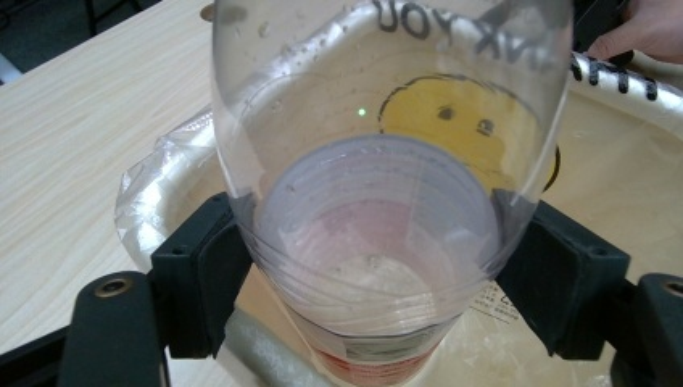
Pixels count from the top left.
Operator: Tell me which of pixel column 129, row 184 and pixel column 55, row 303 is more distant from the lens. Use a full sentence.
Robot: Between pixel column 129, row 184 and pixel column 55, row 303, the greater distance from the camera belongs to pixel column 55, row 303.
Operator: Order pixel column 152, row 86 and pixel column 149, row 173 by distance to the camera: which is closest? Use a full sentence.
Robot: Between pixel column 149, row 173 and pixel column 152, row 86, the nearer to the camera turns out to be pixel column 149, row 173.
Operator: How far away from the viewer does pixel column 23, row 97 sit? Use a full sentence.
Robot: The estimated depth of pixel column 23, row 97 from the camera is 35 cm.
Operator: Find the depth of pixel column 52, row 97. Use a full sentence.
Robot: Pixel column 52, row 97 lies at roughly 35 cm from the camera.
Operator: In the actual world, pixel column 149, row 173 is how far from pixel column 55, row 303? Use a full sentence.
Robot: Taking depth into account, pixel column 149, row 173 and pixel column 55, row 303 are 20 cm apart.
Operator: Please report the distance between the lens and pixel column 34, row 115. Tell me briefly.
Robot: The scene depth at pixel column 34, row 115 is 34 cm.
